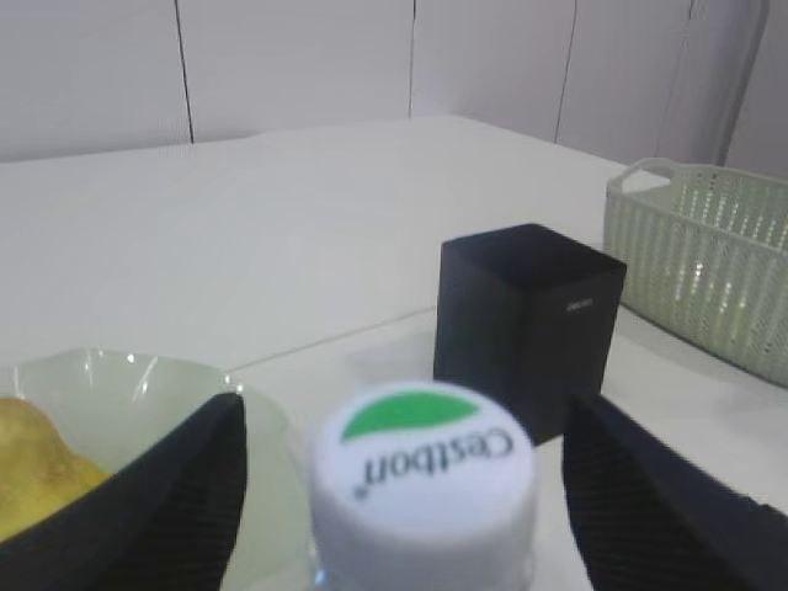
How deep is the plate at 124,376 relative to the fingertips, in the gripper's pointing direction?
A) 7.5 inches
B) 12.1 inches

A) 7.5 inches

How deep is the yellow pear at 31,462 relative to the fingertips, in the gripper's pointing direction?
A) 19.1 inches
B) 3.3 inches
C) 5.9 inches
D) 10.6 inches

B) 3.3 inches

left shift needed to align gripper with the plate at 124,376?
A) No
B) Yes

B) Yes

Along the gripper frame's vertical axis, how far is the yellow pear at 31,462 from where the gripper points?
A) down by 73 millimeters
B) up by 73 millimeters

A) down by 73 millimeters

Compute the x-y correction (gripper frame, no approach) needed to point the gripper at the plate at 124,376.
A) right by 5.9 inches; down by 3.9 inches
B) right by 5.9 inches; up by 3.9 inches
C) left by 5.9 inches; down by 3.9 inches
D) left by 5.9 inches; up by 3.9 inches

C) left by 5.9 inches; down by 3.9 inches

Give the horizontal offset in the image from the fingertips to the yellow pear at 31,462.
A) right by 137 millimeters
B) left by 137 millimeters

B) left by 137 millimeters

